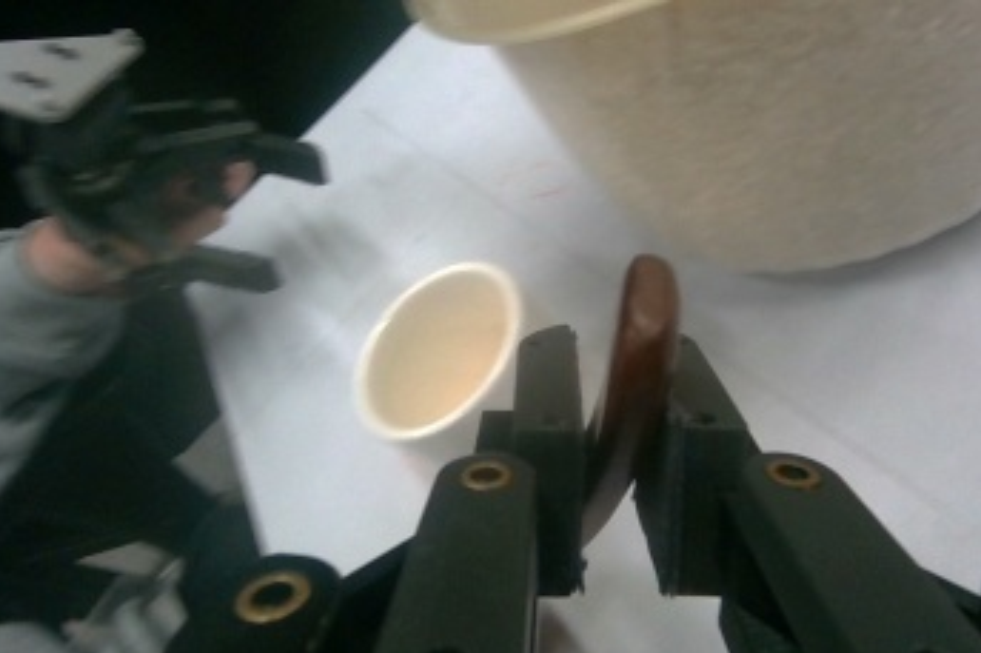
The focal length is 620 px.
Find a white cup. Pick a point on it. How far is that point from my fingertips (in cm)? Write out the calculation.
Where the fingertips would meet: at (595, 377), depth ≈ 11.2 cm
White cup: at (434, 360), depth ≈ 22.3 cm
Ahead = object depth - fingertip depth = 22.3 - 11.2 = 11.1 cm
Right of the fingertips ≈ -4.9 cm
Down from the fingertips ≈ 0.0 cm
Distance = sqrt(ahead^2 + right^2 + down^2) = sqrt(11.1^2 + (-4.9)^2 + 0.0^2) = 12.1 cm
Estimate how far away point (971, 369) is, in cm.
17.3
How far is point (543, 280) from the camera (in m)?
0.29
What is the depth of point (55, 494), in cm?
41.2
